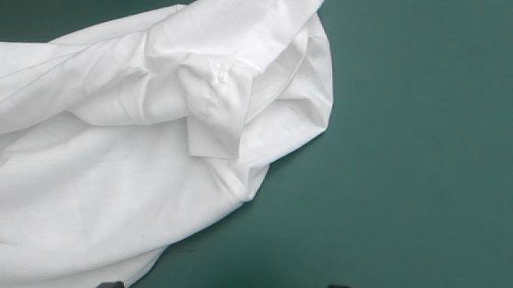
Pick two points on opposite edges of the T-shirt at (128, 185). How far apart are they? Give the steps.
Actual size ≈ 16.4 cm
Endpoints: (106, 23), (141, 276)
Size in the image = √((141 − 106)² + (276 − 23)²) = 255 px
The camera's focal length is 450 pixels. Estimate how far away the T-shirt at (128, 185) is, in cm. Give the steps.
Depth = focal length × actual size / size in the image = 450 × 16.4 / 255 = 28.9 cm
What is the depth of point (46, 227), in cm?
29.1
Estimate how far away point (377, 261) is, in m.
0.283
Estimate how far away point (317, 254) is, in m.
0.286
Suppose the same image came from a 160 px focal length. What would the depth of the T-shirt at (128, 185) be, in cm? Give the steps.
Depth = focal length × actual size / size in the image = 160 × 16.4 / 255 = 10.3 cm
